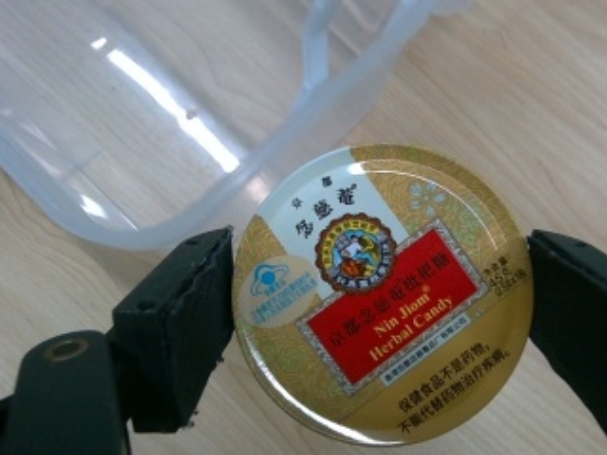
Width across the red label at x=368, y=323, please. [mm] Best guess: 13 millimeters.
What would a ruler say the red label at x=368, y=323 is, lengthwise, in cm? 3 centimeters end to end.
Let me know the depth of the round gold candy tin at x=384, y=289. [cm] Somewhere near 8 centimeters.
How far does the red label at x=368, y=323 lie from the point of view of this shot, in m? 0.08 meters or so.
